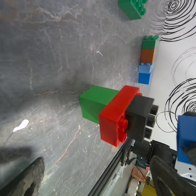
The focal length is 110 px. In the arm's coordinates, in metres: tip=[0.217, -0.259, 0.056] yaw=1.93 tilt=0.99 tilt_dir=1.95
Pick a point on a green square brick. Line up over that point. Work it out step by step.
Green square brick: pixel (97, 102)
Going straight down, the gripper lands at: (59, 137)
Error right in the image ≈ 0.036 m
Error up in the image ≈ 0.033 m
Image right, in the arm's axes = (cos(yaw), sin(yaw)) = (cos(1.93), sin(1.93)) = (-0.352, 0.936)
Image up, in the arm's axes = (-sin(yaw), cos(yaw)) = (-0.936, -0.352)
Move = error right × image right + error up × image up = 0.036 × (-0.352, 0.936) + 0.033 × (-0.936, -0.352) = (-0.044, 0.022) m
Goal = tip + move = (0.217, -0.259) + (-0.044, 0.022) = (0.173, -0.237) m
Distance to move = √((-0.044)² + 0.022²) = 0.049 m
Already lined up (within 0.02 m)? 0.049 ≥ 0.02, so no
